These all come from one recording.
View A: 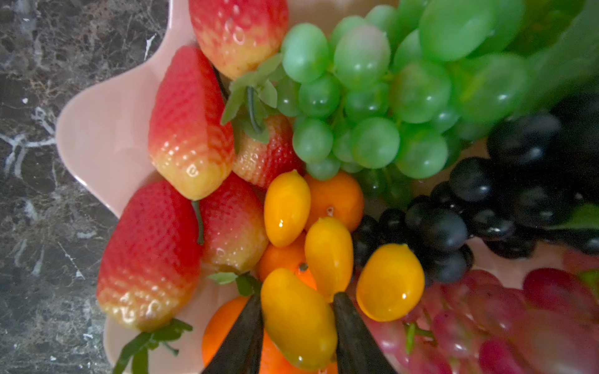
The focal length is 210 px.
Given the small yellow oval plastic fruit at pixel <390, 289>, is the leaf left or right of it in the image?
Left

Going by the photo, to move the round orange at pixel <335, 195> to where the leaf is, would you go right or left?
Left

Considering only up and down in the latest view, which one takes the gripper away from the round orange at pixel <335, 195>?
Down

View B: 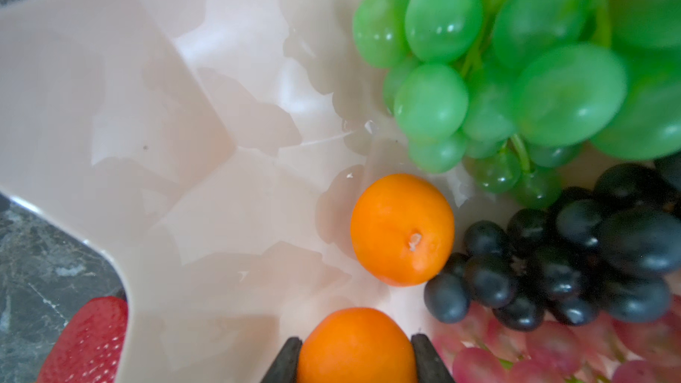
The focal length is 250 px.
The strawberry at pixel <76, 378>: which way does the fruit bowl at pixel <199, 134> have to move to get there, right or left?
Left

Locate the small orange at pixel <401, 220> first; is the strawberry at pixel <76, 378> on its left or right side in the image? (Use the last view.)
Left

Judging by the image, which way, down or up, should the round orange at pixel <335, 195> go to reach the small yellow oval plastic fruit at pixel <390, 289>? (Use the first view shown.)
Down

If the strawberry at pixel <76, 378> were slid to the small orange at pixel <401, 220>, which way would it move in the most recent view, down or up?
Up

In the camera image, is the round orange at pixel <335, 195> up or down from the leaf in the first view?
Up

